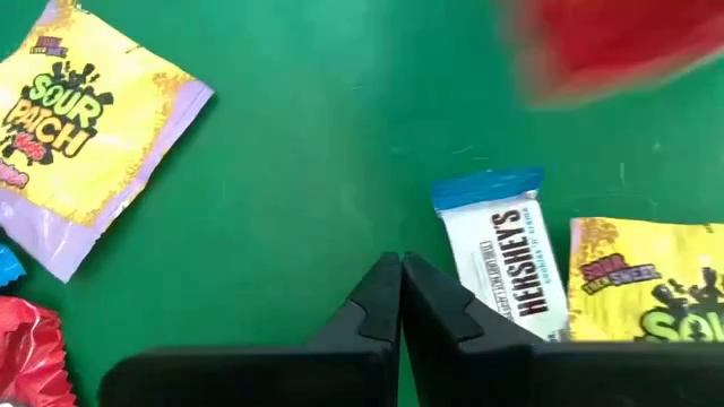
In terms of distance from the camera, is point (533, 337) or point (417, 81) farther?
point (417, 81)

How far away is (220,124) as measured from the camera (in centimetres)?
13.8

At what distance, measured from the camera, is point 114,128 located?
13.6cm

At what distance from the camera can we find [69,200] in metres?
0.131

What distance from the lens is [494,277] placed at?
0.110 metres

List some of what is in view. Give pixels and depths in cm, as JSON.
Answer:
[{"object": "white-and-blue bar", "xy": [509, 254], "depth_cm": 11.1}]

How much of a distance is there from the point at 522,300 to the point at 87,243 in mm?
146

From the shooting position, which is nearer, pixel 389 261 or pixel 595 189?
pixel 389 261

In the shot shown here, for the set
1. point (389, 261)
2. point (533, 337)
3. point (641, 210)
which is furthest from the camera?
point (641, 210)

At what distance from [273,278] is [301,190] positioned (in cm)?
3.2

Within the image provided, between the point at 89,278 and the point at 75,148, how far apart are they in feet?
0.158

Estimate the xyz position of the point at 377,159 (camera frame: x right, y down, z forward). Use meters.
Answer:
(0.003, -0.016, 0.129)

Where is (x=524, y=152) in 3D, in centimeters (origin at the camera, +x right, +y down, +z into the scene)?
(5.3, -1.8, 12.5)

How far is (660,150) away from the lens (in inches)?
4.78

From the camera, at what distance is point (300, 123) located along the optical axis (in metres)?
0.135

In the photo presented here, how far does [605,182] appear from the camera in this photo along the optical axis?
121 millimetres

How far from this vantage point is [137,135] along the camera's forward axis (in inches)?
5.35

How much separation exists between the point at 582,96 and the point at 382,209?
0.080 m
